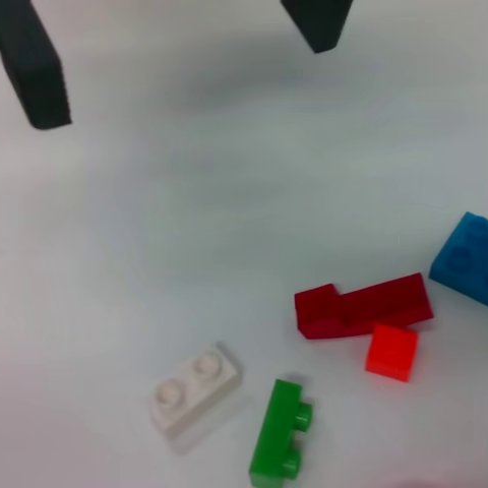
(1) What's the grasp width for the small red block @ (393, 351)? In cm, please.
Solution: Approximately 1.6 centimeters
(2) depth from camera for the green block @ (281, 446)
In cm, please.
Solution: Approximately 19.2 centimeters
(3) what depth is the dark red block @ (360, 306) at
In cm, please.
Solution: Approximately 22.6 centimeters
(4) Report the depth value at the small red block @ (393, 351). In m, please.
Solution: Approximately 0.216 meters
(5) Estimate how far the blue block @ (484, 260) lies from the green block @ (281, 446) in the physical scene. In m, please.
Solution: Approximately 0.104 meters
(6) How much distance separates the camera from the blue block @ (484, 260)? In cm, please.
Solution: Approximately 23.4 centimeters
